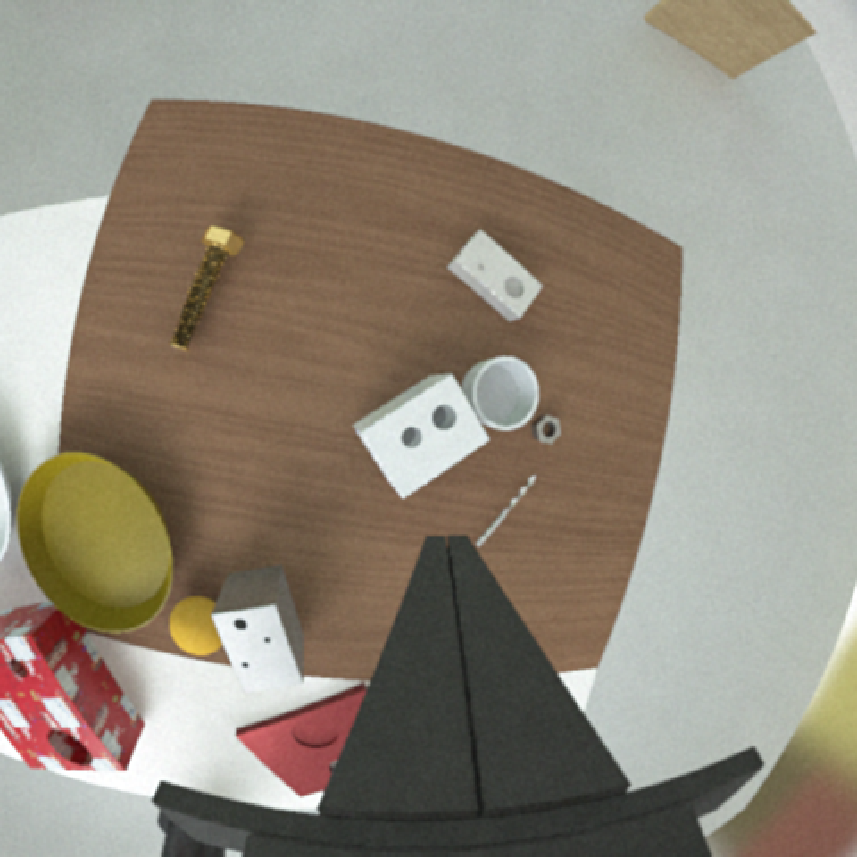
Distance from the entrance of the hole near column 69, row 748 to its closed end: 2.5 centimetres
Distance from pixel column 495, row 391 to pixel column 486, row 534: 10.6 centimetres
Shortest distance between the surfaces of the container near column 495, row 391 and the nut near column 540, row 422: 1.7 centimetres
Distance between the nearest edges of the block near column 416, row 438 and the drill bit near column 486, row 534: 6.5 centimetres
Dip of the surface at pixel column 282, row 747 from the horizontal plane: 0°
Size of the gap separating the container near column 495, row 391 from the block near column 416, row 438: 0.8 centimetres
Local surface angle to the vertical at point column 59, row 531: 90°
